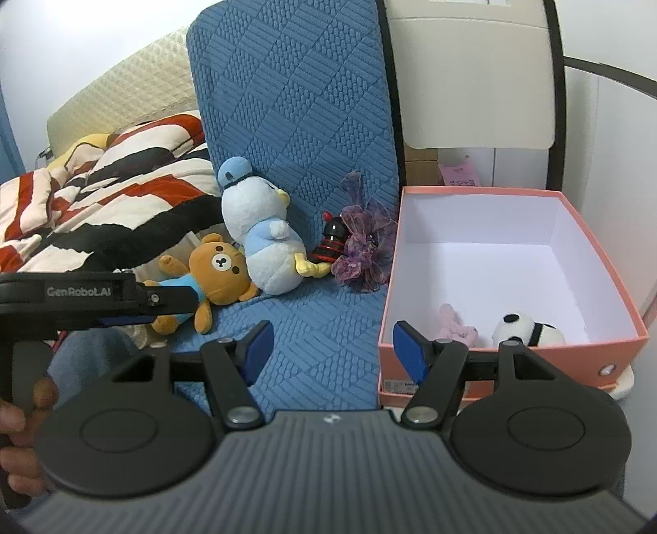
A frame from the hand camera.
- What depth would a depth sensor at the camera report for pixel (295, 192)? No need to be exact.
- 52 centimetres
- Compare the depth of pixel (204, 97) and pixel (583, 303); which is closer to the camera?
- pixel (583, 303)
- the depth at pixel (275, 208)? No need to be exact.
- 49 centimetres
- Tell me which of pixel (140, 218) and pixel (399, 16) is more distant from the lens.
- pixel (140, 218)
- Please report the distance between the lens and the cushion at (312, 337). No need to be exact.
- 44 centimetres
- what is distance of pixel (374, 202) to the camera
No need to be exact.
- 49 centimetres
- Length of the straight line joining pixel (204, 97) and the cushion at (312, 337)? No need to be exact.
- 45 centimetres
